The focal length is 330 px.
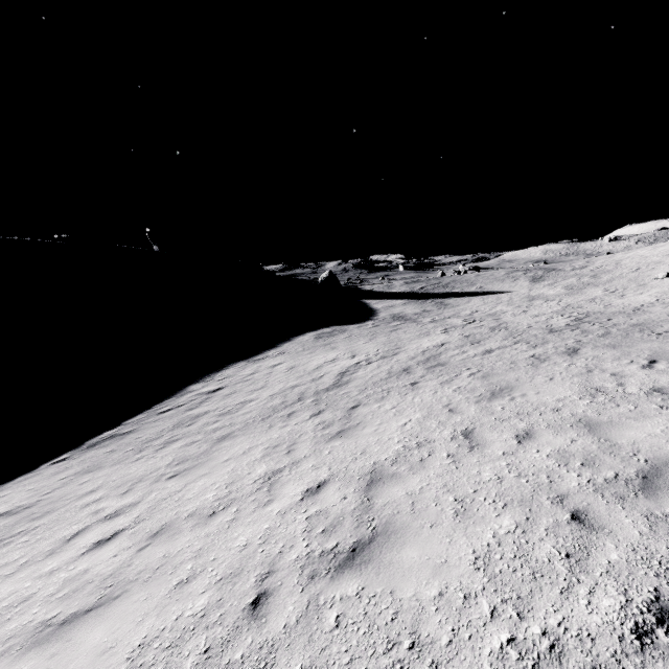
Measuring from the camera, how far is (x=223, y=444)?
9852mm

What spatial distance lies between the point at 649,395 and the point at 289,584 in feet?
25.6

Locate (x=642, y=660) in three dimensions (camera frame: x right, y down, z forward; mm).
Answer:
(2484, 2628, 2699)

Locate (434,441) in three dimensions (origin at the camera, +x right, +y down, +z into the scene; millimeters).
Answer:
(2098, 2252, 7031)

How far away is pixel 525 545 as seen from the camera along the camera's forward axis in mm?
4023

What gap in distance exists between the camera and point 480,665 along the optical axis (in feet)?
9.69

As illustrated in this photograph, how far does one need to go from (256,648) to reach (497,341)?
45.8 ft

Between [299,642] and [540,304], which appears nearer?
[299,642]

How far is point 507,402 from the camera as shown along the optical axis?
8.06m

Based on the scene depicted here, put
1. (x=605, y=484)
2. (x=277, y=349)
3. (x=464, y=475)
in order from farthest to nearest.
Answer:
(x=277, y=349), (x=464, y=475), (x=605, y=484)

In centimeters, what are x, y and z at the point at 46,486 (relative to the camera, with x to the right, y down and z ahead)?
(-833, 440, 967)

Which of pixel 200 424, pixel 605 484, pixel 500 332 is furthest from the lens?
pixel 500 332

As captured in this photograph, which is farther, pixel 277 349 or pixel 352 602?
pixel 277 349

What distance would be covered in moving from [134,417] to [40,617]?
10.4 m

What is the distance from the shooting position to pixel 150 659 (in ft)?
12.5

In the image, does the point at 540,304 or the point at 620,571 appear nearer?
the point at 620,571

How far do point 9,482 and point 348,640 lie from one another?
12.4 meters

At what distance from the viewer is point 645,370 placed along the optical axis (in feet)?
26.8

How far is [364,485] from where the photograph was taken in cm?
613

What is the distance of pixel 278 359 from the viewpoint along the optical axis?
2002 centimetres

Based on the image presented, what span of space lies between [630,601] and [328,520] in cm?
372

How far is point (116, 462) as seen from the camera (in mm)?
10406

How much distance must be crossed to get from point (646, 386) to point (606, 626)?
639cm
